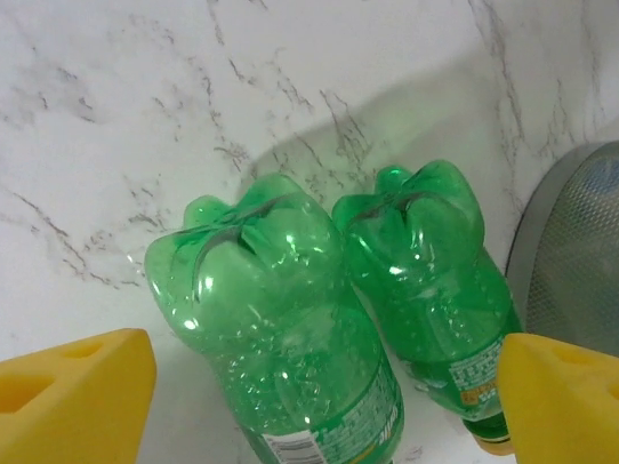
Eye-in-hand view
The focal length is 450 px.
[request] What's the distance to pixel [356, 168] from the camera position, in inches?
[reply] 8.3 inches from the camera.
[request] At what distance from the camera does pixel [530, 270] appear, in inches?
[reply] 10.3 inches or so.
[request] Which is nearest the camera out of pixel [53, 302] and pixel [379, 286]?
[reply] Going with pixel [53, 302].
